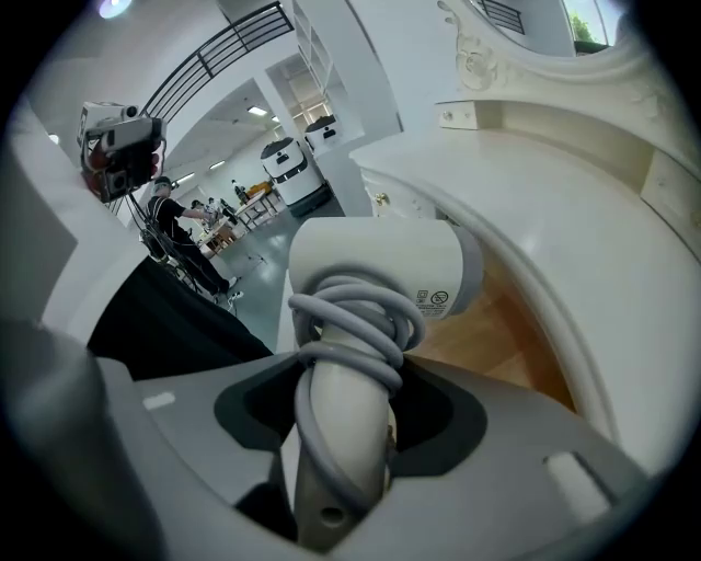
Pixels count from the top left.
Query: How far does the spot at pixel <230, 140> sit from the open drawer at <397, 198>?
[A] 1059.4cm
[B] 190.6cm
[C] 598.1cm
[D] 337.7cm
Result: [C] 598.1cm
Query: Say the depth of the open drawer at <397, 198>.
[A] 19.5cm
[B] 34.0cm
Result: [B] 34.0cm
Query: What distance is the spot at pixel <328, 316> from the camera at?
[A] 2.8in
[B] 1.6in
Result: [A] 2.8in
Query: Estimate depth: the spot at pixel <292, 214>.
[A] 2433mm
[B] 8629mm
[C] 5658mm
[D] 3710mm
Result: [A] 2433mm
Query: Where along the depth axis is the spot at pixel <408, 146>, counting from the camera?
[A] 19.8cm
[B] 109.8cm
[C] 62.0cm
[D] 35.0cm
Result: [D] 35.0cm
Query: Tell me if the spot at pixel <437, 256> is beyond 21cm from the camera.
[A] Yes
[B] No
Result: [B] No
